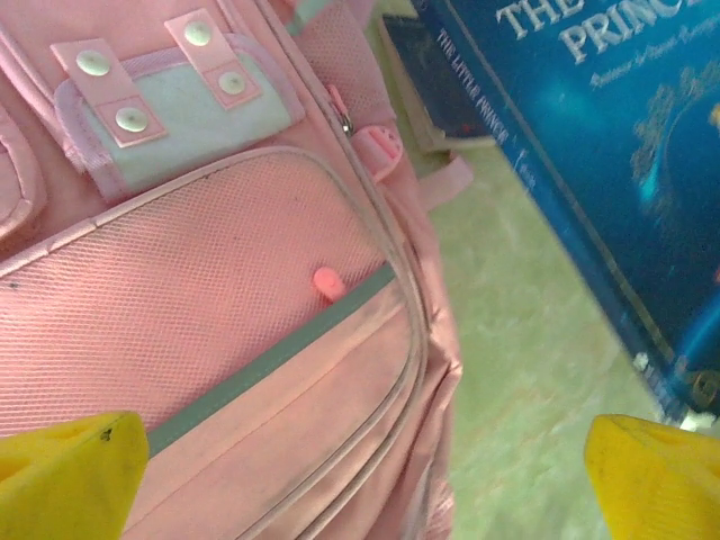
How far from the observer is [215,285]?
0.213 metres

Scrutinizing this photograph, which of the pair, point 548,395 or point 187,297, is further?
point 548,395

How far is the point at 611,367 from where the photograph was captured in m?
0.422

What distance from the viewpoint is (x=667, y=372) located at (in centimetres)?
15.0

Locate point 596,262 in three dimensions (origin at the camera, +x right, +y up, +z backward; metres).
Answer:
(0.084, 0.002, -0.156)

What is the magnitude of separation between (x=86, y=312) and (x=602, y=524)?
421 millimetres

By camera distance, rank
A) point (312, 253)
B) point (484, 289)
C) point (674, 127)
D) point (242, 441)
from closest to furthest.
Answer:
point (674, 127)
point (242, 441)
point (312, 253)
point (484, 289)

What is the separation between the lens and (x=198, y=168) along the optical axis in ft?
0.734

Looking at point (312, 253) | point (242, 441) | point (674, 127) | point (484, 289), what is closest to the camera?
point (674, 127)

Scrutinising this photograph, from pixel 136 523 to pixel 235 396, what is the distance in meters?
0.060

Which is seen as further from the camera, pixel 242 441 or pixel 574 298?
pixel 574 298

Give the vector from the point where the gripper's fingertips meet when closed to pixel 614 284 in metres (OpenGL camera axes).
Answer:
(0.089, 0.025, -0.059)

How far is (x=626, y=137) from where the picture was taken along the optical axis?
162 mm

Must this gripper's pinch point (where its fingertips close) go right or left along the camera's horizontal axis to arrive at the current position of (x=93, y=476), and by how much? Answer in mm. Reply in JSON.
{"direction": "left", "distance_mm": 49}

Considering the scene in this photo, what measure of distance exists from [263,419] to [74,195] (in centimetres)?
13.3

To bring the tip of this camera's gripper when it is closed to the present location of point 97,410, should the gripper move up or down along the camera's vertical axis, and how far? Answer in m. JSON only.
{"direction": "down", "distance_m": 0.027}

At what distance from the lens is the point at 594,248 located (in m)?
0.156

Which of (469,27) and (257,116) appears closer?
(469,27)

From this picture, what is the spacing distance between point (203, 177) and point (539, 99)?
0.504ft

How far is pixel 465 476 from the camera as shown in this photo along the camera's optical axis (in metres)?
0.323

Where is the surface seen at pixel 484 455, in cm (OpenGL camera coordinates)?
(9.5, -14.1, -33.5)

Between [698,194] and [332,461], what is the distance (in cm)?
18.7

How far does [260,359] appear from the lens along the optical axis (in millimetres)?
202

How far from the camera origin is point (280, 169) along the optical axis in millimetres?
237

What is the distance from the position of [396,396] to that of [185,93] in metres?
0.191

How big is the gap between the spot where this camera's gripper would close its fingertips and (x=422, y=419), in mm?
170

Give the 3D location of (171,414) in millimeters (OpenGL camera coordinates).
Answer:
(-81, -62, -189)
